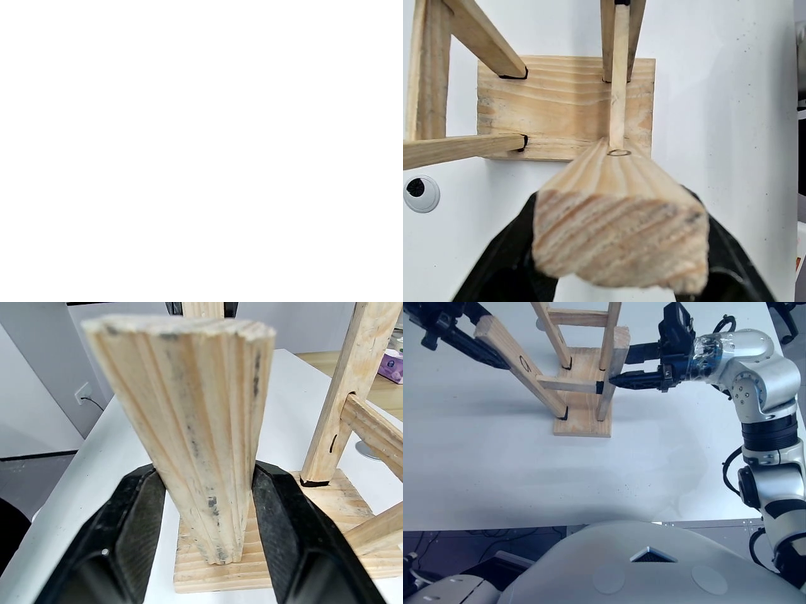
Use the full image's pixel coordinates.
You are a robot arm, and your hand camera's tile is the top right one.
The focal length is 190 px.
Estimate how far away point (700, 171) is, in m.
0.275
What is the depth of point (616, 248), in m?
0.053
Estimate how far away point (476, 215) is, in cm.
28.2
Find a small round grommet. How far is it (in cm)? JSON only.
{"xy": [417, 192], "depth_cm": 27.9}
